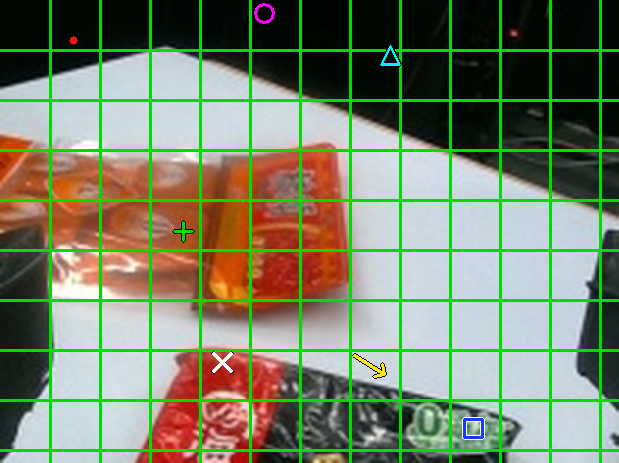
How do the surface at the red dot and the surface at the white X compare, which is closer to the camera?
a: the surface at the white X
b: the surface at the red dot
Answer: a
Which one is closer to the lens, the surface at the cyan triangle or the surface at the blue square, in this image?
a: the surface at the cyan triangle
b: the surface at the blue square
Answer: b
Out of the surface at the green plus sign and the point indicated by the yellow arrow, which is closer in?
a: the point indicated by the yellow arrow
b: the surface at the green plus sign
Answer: a
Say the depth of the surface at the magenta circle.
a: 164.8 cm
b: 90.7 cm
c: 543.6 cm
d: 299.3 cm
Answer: a
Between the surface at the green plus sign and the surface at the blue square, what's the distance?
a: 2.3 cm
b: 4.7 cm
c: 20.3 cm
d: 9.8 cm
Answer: c
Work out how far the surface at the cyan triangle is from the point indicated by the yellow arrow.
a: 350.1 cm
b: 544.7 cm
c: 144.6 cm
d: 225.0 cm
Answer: c
